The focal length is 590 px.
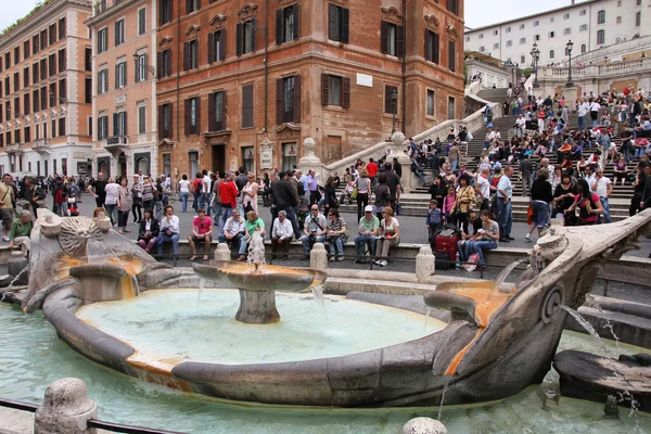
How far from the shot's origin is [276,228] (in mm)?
12352

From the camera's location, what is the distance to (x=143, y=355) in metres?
5.31

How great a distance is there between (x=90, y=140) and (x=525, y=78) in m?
39.9

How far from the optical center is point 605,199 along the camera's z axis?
1377 centimetres

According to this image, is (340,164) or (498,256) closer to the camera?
(498,256)

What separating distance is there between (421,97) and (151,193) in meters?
18.8

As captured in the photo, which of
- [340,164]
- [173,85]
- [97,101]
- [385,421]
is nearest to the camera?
[385,421]

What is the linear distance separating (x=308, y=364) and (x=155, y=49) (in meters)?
36.8

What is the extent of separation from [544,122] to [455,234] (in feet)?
65.8

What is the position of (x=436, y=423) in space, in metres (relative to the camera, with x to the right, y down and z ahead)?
(0.60, 1.11, 3.15)

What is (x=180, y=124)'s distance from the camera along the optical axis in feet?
118

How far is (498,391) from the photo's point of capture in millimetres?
4887

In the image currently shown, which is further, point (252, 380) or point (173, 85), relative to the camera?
point (173, 85)

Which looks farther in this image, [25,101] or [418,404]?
[25,101]

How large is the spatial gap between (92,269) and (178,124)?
98.2 ft

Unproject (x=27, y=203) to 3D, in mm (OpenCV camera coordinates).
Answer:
(-7182, -327, 14188)

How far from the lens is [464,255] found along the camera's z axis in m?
10.5

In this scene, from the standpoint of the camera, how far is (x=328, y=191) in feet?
53.8

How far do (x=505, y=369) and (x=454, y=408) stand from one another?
0.53m

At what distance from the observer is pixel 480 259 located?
10.1 m

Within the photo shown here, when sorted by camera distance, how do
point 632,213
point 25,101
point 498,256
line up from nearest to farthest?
point 498,256 < point 632,213 < point 25,101

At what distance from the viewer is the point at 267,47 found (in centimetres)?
3009

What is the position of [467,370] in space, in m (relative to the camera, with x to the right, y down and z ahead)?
(1.12, 1.21, 4.65)
